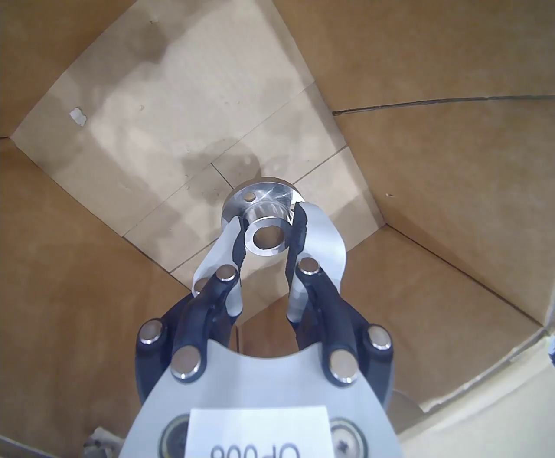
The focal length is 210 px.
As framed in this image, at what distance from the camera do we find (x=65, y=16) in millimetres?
97

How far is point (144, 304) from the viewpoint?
0.17 meters

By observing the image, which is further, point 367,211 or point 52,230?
point 367,211

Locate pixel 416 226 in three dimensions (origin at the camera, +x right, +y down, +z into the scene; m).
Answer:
(0.131, 0.005, 0.179)

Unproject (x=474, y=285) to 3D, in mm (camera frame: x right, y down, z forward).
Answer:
(155, 49, 145)

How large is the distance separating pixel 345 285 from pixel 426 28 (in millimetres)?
205

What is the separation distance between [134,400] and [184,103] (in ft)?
0.67

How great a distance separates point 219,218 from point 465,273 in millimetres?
215

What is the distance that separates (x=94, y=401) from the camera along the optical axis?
101 mm

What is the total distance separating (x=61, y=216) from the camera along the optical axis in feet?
0.49

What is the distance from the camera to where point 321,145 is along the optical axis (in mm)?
193

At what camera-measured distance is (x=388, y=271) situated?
198 millimetres

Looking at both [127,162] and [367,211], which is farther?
[367,211]

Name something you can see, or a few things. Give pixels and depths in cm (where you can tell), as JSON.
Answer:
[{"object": "metal flanged hub", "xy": [264, 188]}, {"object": "box floor", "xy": [129, 108], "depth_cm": 15.4}]

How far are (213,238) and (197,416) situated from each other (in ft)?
0.57

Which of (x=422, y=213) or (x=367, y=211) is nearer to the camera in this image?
(x=422, y=213)

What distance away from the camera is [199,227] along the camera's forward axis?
204 mm

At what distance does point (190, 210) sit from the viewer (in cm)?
19.6
